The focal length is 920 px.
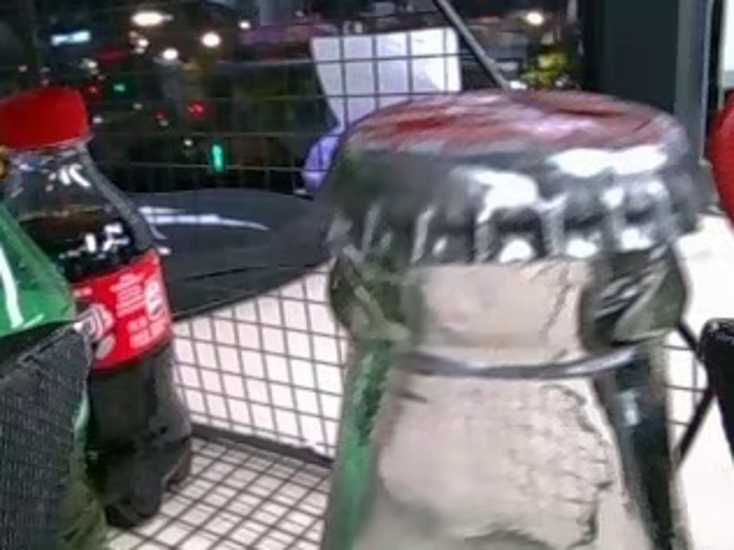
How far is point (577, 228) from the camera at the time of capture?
0.08 m

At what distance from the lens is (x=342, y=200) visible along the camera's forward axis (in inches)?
3.54

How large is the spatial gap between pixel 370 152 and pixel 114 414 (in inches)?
10.00

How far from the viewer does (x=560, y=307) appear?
8.2cm

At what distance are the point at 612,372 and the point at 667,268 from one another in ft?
0.03

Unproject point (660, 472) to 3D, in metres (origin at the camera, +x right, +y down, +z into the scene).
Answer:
(0.027, 0.018, 0.085)

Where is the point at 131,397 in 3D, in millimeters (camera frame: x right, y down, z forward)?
(-83, 43, 321)

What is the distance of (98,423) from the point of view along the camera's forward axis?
318mm

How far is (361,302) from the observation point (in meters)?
0.09

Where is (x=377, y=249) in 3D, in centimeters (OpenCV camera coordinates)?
(0.1, -0.2, 8.7)

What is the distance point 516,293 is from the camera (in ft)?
0.27

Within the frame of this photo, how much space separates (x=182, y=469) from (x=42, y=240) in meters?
0.11

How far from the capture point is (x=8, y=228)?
0.846 feet

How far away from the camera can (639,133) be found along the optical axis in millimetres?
86

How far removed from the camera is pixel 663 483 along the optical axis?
8.6cm
